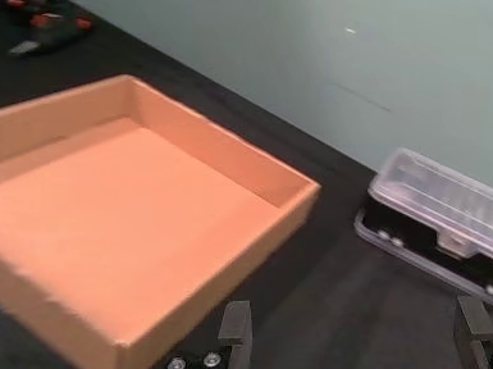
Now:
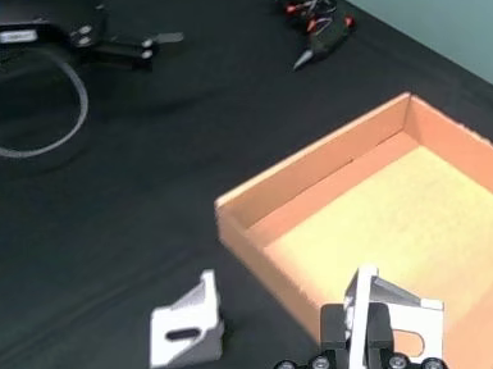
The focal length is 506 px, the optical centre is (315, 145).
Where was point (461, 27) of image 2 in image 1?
[215, 58]
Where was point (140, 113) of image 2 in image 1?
out of view
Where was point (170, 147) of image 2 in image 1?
out of view
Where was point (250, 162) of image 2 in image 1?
out of view
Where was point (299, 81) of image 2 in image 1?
[16, 69]
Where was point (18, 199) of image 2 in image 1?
out of view
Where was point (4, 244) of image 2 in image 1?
out of view
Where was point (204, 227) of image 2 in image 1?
out of view
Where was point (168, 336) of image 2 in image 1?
out of view
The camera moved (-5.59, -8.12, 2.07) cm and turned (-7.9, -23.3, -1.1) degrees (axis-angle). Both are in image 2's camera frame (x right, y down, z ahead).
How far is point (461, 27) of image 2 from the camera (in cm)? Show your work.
Same point in image 1: (215, 58)
Lens distortion: small
Corrected for the turn = (215, 58) rotated by (7.9, 23.3, 1.1) degrees = (427, -17)
Disparity in y = -17 - 27 = -44 px
Pixels from centre = -17 - 145 = -162 px
Depth = (focal length * move down - pixels from centre * move ahead) / disparity = (506 * (-8.12) - (-162) * 2.07) / (-44) = (-4108.72 - (-335.34)) / (-44) = -3773.38 / (-44) = 85.8 cm
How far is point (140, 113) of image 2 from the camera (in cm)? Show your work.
Same point in image 1: out of view, so can't triangulate
Estimated depth: about 45.3 cm
